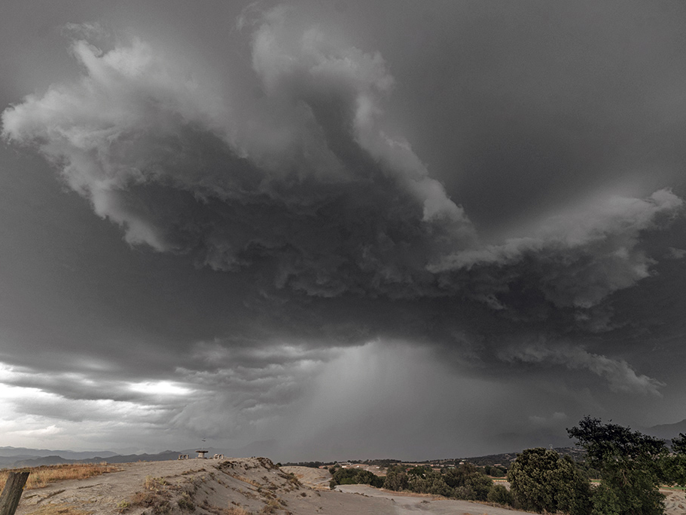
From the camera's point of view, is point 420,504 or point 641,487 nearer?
point 641,487

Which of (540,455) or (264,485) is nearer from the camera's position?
(264,485)

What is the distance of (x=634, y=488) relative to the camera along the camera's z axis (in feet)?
146

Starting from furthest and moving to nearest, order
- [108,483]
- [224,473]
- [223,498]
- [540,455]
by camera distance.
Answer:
[540,455] → [224,473] → [223,498] → [108,483]

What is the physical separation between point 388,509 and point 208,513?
128 ft

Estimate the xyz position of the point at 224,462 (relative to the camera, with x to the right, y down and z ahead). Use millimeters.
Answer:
(-16825, 28694, 46761)

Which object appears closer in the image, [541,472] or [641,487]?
[641,487]

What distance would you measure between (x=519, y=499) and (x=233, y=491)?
55.7 meters

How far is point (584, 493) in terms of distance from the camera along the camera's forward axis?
5521cm

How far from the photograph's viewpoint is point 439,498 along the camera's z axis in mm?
79417

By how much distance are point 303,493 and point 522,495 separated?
40.6 metres

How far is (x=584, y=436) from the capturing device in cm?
5203

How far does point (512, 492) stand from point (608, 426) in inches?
998

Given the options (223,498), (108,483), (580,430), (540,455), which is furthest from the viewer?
(540,455)

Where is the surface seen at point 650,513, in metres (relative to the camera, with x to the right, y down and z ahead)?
(36.89, 30.97, 43.27)

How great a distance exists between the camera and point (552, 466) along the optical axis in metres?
59.7

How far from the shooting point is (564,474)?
57306 mm

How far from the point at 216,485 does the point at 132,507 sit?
55.8ft

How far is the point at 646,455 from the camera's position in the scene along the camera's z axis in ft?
151

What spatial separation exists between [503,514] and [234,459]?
43848 millimetres

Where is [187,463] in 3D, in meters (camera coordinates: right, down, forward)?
(-20.88, 27.23, 43.94)

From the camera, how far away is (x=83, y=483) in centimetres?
2468

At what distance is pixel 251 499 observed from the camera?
36159mm
